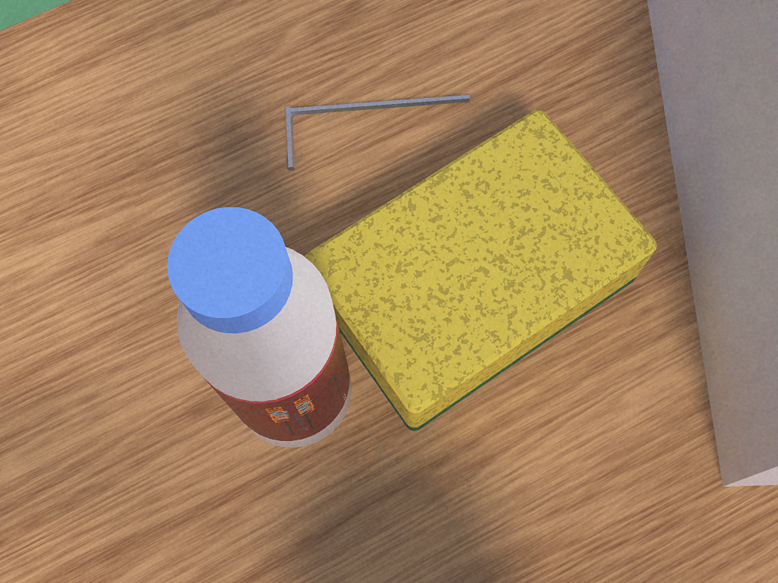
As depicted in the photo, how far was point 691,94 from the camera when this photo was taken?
35.6 centimetres

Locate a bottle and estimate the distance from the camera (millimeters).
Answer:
(260, 326), 228 millimeters

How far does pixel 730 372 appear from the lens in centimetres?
32.5

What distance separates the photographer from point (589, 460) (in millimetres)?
341

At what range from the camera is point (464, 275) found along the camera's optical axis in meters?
0.328

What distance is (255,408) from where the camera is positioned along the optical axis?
27.5 centimetres

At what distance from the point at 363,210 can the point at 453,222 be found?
5.6cm

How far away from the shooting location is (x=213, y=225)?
0.224m

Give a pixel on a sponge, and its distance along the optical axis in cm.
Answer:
(479, 266), 32.9 cm

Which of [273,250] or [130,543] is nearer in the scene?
[273,250]

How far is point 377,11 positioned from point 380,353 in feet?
0.593

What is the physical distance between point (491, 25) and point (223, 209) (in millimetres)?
229

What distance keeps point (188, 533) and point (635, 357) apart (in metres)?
0.188

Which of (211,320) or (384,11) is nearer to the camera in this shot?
(211,320)

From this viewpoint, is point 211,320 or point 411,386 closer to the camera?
point 211,320

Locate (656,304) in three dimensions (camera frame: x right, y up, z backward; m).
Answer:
(0.110, -0.005, -0.362)

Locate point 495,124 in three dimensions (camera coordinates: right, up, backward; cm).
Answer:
(4.8, 7.5, -39.1)

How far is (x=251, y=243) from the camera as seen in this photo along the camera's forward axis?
0.727ft

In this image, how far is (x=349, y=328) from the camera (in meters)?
0.326
